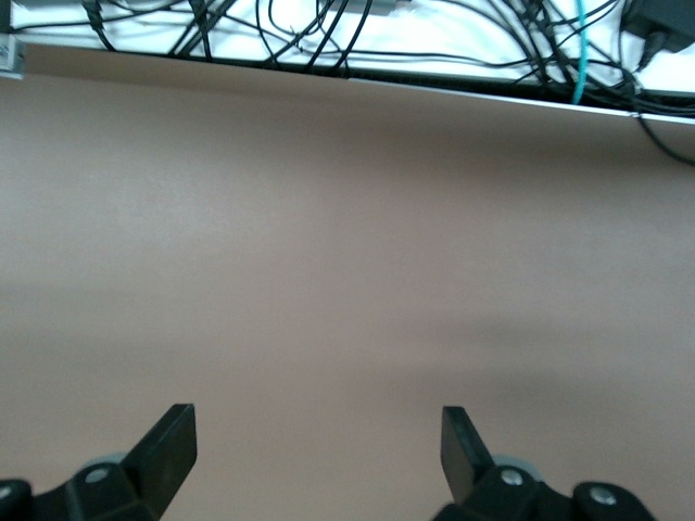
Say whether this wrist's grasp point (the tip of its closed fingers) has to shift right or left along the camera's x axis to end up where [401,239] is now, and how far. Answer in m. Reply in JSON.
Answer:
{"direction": "right", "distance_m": 0.072}

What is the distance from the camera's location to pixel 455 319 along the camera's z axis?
51.2 cm

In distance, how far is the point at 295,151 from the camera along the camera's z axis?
0.506 m

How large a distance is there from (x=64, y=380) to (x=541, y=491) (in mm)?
570

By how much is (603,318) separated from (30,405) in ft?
2.324

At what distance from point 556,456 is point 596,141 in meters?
0.393

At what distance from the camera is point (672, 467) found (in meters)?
0.521

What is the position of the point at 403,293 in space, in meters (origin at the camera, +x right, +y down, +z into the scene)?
(0.064, 0.038, 0.510)

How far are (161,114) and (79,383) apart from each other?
13.42 inches

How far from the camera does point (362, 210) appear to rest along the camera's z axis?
0.508 m

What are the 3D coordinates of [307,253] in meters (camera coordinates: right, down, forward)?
(-0.051, -0.011, 0.507)

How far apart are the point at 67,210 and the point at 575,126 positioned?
626mm

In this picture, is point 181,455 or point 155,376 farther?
point 155,376

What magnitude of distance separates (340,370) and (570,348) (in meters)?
0.285

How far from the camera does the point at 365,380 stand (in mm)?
511

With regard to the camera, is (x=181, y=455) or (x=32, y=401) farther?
(x=32, y=401)

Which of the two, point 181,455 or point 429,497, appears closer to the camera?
point 181,455

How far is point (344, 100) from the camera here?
19.97 inches

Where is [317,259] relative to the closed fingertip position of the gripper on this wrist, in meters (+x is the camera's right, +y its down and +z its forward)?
(-0.028, -0.062, 0.344)

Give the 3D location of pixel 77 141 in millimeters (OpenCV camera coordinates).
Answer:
(-328, -145, 501)

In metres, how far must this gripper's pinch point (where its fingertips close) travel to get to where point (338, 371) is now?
0.354

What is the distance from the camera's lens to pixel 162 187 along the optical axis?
503 mm

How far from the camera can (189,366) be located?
0.507 metres

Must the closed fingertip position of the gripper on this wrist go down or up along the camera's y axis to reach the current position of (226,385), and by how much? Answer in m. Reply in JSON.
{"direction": "down", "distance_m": 0.090}

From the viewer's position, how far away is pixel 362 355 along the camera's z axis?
51.0 centimetres
